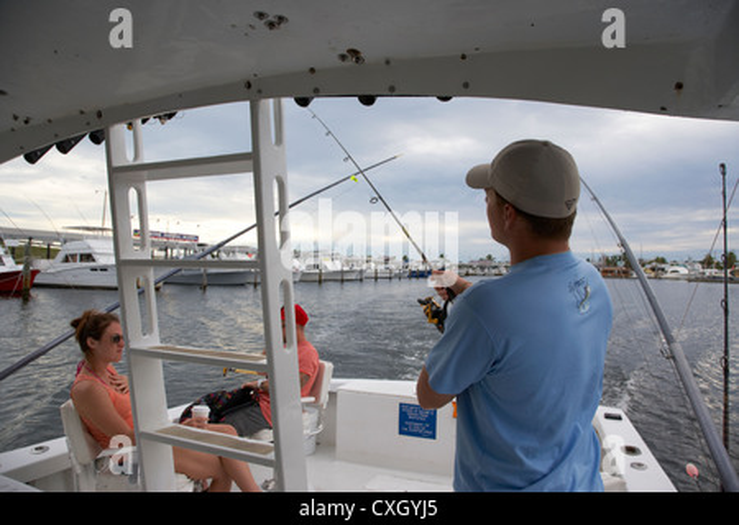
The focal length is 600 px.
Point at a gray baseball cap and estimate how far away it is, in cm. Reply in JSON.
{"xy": [532, 178], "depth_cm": 143.8}
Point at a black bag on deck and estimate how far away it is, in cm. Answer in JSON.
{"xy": [222, 402], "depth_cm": 282.9}
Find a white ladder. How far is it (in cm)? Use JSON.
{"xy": [211, 356], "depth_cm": 189.1}
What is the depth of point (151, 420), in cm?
204.5
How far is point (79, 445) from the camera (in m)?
2.250
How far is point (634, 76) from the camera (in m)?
1.609
